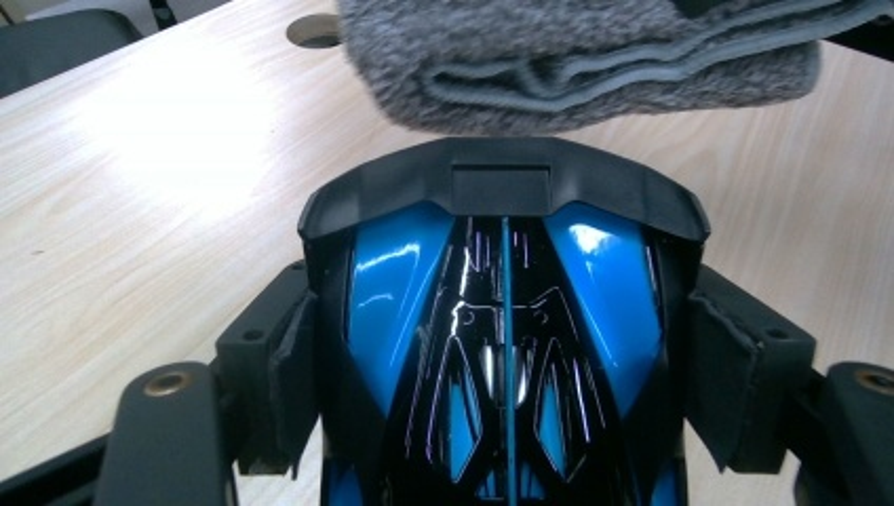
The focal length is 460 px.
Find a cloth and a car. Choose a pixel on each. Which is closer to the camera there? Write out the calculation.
Cloth: pixel (591, 53), depth ≈ 14.0 cm
Car: pixel (504, 317), depth ≈ 7.1 cm
Depths: 7.1 < 14.0
Closer to the camera: car
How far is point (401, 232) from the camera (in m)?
0.07
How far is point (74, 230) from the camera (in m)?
0.22
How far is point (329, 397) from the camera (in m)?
0.07
